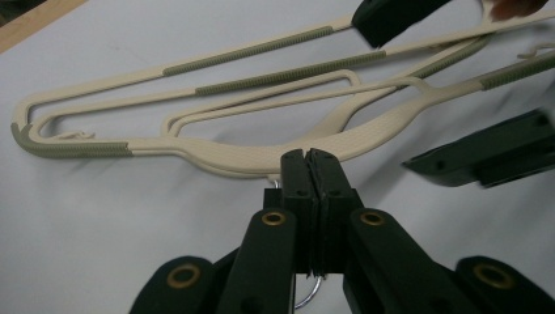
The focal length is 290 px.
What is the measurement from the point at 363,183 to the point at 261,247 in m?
0.13

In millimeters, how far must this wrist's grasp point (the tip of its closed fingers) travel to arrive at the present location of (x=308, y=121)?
98

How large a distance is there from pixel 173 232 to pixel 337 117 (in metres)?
0.14

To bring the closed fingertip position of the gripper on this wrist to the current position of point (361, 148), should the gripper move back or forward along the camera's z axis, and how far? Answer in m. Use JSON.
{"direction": "forward", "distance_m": 0.042}

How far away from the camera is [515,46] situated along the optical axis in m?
0.20

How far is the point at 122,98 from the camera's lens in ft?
0.79

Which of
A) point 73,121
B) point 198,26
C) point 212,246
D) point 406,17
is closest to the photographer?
point 406,17

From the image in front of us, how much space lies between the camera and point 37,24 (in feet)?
1.12

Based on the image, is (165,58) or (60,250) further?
(165,58)

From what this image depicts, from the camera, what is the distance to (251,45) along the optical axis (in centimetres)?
24.3

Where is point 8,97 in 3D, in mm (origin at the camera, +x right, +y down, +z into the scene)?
(-252, -56, 264)

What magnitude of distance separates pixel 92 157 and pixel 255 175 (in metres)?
0.13

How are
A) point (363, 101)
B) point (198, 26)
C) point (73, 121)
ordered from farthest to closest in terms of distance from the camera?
point (198, 26) > point (73, 121) > point (363, 101)

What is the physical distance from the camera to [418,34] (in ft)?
0.73

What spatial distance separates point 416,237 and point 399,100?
9.6 cm

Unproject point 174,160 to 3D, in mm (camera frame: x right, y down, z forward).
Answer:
(-76, 2, 208)

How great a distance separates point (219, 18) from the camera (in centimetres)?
26.7

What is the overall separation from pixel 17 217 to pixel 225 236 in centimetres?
16.1

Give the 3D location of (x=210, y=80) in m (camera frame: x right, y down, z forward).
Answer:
(-0.056, -0.064, 0.236)

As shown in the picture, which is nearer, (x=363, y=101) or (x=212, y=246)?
(x=212, y=246)

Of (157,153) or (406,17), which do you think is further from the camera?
(157,153)

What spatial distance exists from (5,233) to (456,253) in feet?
0.97

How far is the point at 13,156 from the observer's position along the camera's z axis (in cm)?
23.2

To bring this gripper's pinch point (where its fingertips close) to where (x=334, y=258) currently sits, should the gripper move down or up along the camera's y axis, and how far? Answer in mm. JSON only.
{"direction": "down", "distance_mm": 22}

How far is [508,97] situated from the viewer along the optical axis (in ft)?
0.62

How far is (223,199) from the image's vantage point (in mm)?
189

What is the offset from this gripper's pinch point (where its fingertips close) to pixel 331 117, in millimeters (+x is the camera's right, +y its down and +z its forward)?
(29, -36, 88)
